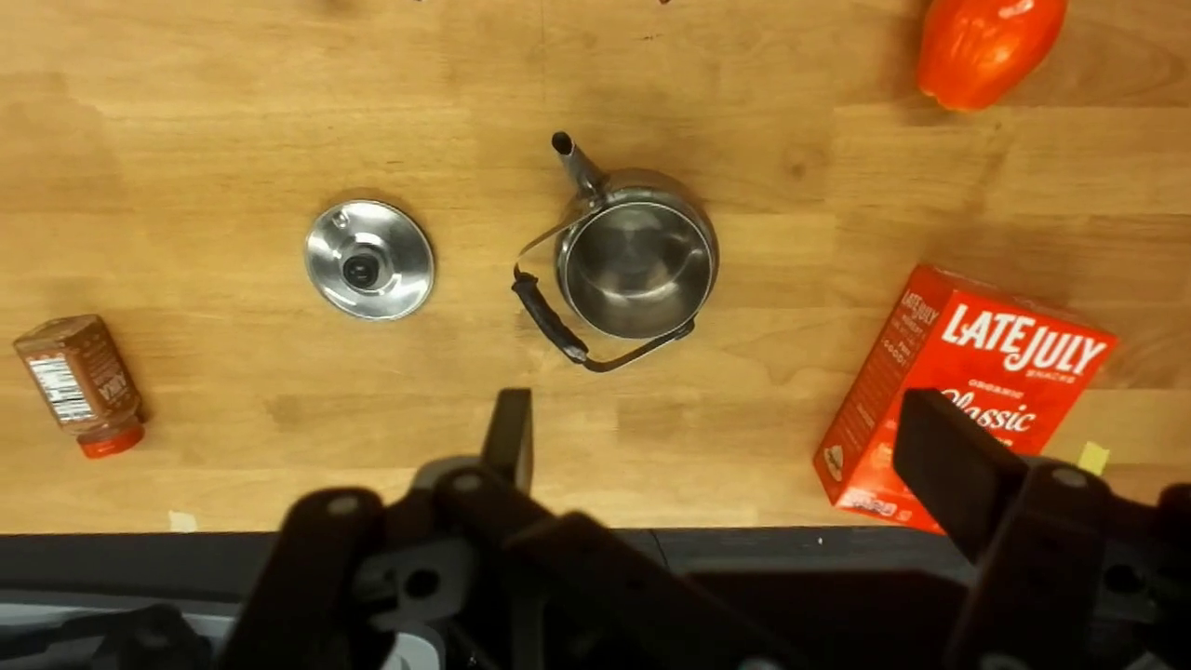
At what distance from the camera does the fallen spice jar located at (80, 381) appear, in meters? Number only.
0.512
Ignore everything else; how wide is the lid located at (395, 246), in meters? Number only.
0.095
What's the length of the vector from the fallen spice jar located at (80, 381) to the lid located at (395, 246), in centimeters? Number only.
26.0
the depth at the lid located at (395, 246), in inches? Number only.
19.7
